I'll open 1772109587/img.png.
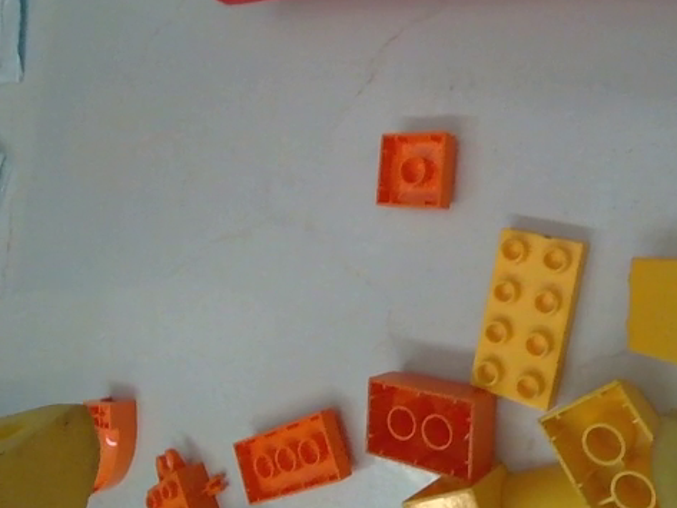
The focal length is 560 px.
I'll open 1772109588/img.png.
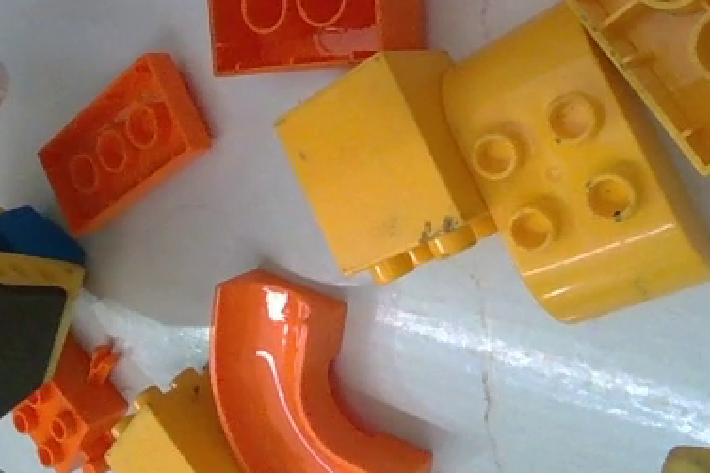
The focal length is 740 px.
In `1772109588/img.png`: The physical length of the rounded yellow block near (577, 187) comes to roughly 2.3 inches.
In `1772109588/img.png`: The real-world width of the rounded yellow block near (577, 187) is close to 1.3 inches.
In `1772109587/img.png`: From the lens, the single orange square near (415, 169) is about 9.5 inches away.
